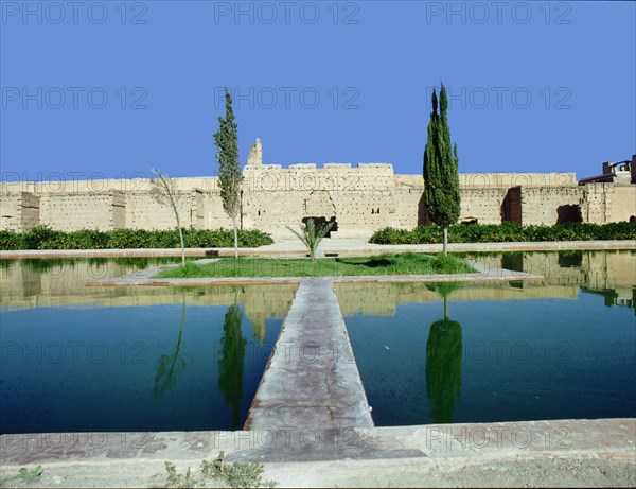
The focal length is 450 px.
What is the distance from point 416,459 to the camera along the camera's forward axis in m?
2.22

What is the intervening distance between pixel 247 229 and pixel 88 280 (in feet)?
48.6

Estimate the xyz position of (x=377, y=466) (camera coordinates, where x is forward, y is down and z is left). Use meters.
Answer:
(2.19, 1.09, -0.29)

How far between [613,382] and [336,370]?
7.43ft

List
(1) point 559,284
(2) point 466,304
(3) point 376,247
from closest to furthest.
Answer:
(2) point 466,304 → (1) point 559,284 → (3) point 376,247

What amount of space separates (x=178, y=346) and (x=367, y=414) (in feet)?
9.23

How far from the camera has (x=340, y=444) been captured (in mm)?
2377

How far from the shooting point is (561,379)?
3756 millimetres

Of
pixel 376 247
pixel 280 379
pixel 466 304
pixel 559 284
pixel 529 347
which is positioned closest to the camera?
pixel 280 379

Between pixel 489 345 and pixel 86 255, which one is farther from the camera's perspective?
pixel 86 255

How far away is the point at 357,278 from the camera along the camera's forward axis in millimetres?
9734

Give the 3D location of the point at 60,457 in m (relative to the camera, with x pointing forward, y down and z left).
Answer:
(2.30, 1.10, 1.32)

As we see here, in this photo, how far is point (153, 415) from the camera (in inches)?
124

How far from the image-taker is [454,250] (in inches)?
710

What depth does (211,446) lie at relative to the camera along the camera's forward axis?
94.4 inches

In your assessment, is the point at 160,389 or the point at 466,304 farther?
the point at 466,304

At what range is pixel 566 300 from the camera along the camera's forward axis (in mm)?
7348

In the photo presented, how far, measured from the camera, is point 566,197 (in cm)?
2684

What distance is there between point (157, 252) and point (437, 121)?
12.6m

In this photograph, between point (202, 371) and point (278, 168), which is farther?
point (278, 168)

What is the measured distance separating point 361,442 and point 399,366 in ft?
5.88

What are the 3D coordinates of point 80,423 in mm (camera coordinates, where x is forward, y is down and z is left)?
(3039, 1219, 1620)

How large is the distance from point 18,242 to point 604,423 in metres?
25.2
